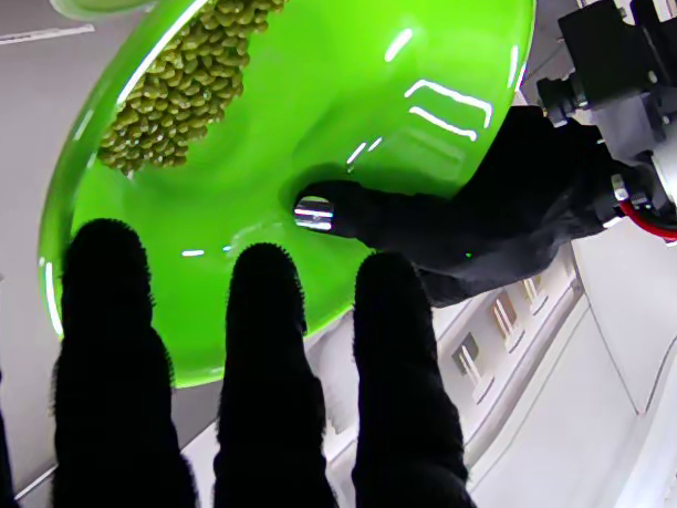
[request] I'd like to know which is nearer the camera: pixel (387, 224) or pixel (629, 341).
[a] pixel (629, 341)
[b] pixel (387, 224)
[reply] b
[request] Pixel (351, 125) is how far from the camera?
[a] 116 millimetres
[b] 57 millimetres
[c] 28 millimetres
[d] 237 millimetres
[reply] d
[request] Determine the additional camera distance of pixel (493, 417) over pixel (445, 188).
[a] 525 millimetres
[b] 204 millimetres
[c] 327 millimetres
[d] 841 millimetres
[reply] a
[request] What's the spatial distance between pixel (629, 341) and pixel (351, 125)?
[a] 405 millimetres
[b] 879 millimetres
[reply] b
